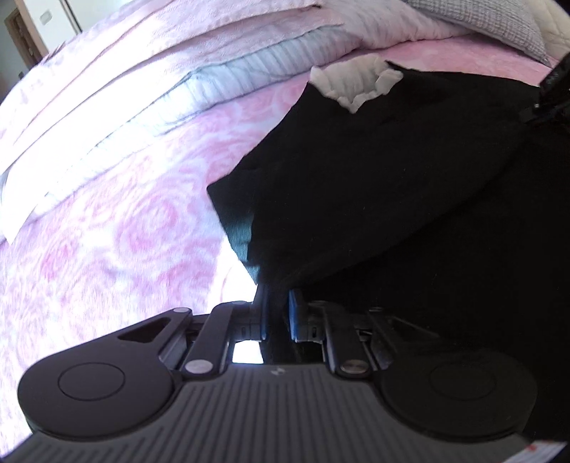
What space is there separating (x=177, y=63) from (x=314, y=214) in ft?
1.129

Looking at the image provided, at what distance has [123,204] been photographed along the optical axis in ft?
1.073

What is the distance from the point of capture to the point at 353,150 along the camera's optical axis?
0.744ft

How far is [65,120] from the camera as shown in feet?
1.049

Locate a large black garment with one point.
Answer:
[392,171]

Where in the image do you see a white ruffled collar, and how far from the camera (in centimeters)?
[352,83], 29.7 centimeters

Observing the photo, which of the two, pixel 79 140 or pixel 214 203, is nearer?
pixel 214 203

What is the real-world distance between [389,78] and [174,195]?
306 mm

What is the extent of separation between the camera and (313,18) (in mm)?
339

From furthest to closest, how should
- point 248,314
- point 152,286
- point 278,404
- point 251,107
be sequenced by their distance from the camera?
point 251,107, point 152,286, point 248,314, point 278,404

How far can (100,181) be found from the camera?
0.396 meters

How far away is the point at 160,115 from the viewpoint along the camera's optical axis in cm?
37.4

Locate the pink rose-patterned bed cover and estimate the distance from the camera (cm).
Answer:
(124, 221), 30.4 cm

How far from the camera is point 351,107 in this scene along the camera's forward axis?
0.945 feet

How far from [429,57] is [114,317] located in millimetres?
635

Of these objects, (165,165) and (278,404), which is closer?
(278,404)

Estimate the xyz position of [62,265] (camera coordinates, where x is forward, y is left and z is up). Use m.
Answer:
(0.296, 0.321, -0.056)

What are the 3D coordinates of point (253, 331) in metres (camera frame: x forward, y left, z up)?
(0.100, 0.010, -0.041)

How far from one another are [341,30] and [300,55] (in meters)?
0.092

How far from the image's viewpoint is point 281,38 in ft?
1.144
